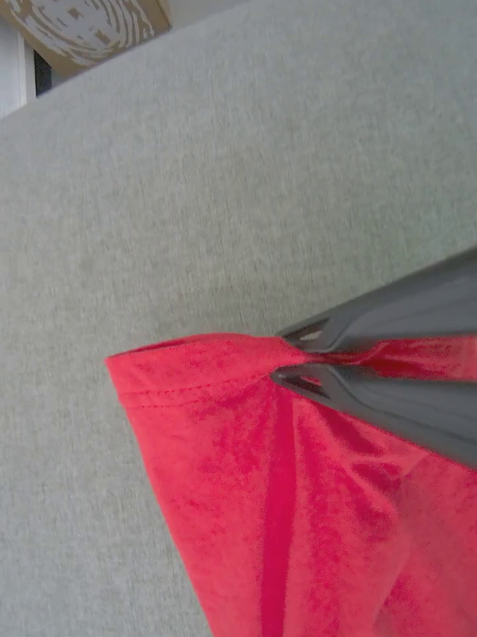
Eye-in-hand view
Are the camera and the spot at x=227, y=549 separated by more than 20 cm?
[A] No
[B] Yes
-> A
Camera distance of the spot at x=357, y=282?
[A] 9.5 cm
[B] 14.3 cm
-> B
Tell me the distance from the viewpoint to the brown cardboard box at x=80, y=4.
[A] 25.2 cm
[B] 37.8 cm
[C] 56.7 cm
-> C
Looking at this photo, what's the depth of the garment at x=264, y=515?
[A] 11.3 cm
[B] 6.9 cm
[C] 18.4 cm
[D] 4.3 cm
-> A
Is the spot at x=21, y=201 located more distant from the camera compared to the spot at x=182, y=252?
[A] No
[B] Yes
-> B
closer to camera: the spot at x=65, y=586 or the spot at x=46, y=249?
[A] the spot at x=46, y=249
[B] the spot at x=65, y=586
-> B
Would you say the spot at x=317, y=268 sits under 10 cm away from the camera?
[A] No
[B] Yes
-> A
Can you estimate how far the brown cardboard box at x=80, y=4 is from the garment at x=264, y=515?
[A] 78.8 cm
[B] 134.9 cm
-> A
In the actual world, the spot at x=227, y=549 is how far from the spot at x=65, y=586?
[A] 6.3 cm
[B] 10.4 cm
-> B
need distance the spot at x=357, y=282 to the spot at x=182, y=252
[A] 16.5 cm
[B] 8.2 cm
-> B
